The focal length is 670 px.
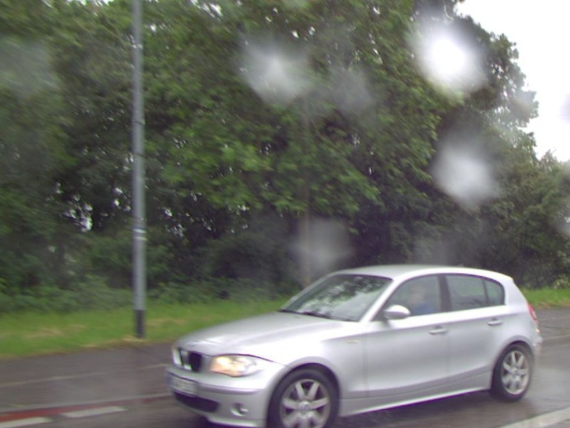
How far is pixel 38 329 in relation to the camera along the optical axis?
37.0 feet

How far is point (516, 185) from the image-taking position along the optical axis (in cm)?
2527

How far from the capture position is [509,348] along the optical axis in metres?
6.73

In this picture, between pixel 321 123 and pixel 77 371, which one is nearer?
pixel 77 371

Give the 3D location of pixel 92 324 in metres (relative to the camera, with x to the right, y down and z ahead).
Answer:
(-3.10, 1.75, 11.32)

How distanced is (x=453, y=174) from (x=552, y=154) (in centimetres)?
758

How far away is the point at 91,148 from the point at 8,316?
9335 mm

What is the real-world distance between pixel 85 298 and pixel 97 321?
2.36 meters

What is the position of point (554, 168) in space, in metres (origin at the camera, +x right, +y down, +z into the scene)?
(10.59, -1.74, 25.28)

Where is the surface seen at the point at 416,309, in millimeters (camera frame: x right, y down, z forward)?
(1365, 950, 6782)

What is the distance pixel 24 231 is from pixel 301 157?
7.49 metres

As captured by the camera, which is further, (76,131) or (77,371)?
(76,131)

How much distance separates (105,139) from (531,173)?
1756cm

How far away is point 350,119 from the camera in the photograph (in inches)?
738

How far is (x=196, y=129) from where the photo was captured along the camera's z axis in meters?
14.4

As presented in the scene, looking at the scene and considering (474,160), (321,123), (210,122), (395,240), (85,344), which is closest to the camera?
(85,344)

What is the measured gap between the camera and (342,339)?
18.5ft

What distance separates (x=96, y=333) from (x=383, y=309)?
15.7ft

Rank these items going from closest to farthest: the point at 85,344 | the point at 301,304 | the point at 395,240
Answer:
the point at 301,304
the point at 85,344
the point at 395,240

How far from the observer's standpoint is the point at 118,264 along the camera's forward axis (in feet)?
56.8

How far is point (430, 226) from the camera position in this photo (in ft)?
63.5

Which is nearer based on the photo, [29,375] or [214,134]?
[29,375]

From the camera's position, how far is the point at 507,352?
21.8 feet
